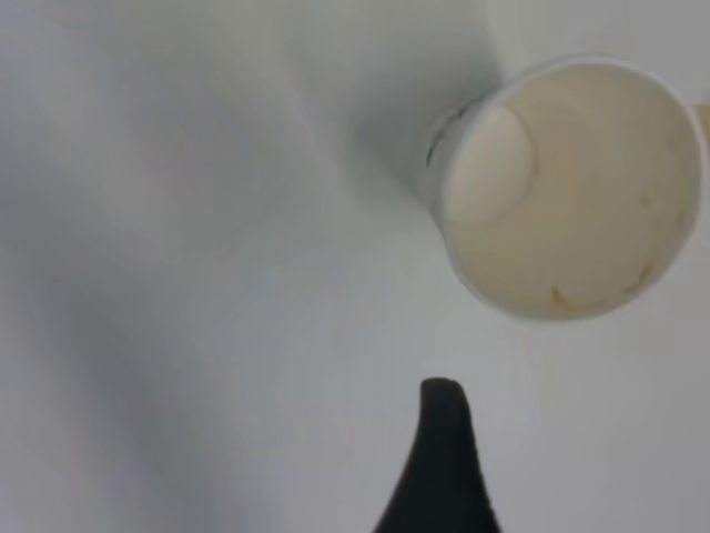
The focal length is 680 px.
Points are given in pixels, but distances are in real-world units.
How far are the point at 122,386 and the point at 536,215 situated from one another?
0.221 metres

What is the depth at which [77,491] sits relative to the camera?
0.355 meters

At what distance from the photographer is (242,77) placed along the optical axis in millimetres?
316

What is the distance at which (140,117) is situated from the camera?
0.314 meters

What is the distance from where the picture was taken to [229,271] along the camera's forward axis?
1.107 ft

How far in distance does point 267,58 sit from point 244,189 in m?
0.062

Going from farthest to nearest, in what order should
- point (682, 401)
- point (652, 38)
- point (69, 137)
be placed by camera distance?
point (682, 401)
point (652, 38)
point (69, 137)

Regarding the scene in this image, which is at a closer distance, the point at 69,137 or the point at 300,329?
the point at 69,137

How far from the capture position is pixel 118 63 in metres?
0.307

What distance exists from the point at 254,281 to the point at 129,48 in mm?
121

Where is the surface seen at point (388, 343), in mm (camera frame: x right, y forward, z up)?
(14, 358, -36)

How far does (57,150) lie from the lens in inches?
12.32

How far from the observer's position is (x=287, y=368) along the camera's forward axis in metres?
0.354

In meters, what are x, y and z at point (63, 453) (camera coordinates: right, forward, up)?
(-0.152, 0.349, -0.091)

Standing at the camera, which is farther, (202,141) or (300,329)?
(300,329)

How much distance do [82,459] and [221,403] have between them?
0.075 m

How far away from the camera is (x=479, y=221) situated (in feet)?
1.124

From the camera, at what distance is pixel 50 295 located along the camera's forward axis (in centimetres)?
32.9

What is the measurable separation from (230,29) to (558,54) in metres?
0.157

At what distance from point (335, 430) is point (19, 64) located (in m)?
0.232

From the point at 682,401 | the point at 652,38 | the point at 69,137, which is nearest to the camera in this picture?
the point at 69,137

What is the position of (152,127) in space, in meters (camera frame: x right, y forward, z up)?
(-0.097, 0.316, 0.068)
